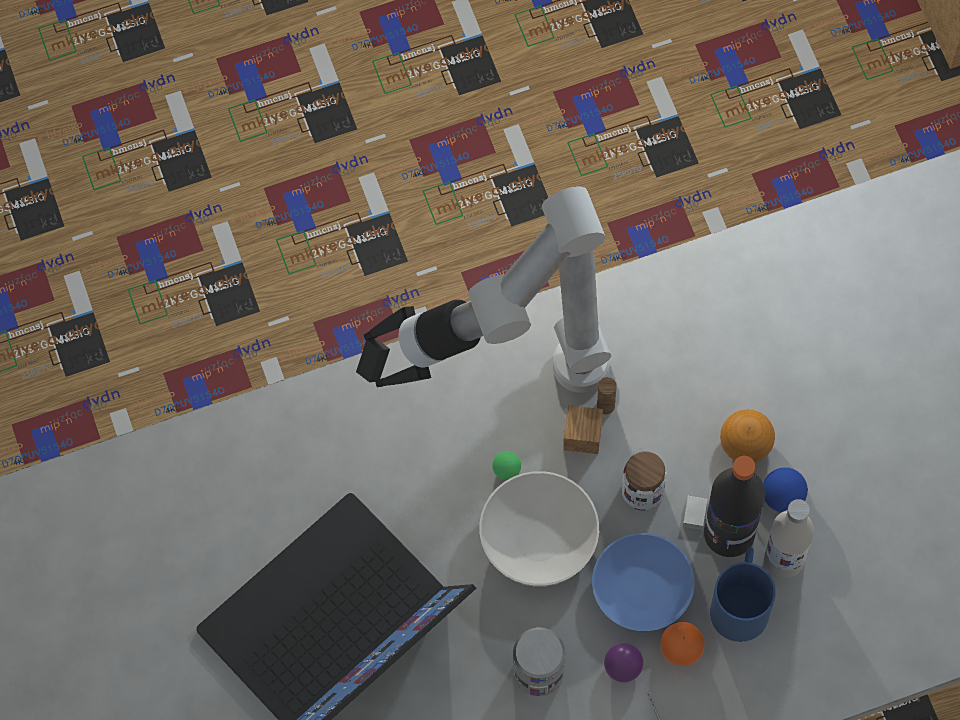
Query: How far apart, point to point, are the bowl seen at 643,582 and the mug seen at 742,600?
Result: roughly 0.5 feet
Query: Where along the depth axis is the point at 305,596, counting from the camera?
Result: roughly 13.6 feet
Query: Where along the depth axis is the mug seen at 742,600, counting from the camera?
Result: roughly 13.5 feet
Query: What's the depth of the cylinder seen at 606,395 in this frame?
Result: roughly 13.7 feet
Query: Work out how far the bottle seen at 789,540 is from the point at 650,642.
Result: roughly 0.9 feet
